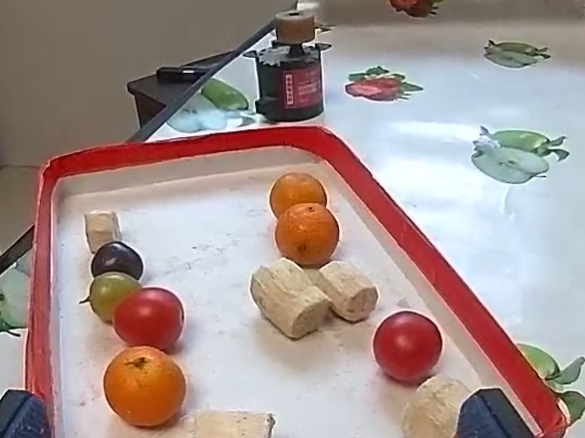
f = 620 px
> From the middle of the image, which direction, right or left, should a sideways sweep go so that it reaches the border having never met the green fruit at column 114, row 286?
Right
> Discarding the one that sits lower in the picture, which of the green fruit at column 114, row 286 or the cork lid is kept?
The cork lid
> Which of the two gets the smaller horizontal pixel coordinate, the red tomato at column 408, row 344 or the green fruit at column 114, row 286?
The green fruit
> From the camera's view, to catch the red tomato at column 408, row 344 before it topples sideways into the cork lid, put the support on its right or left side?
Left
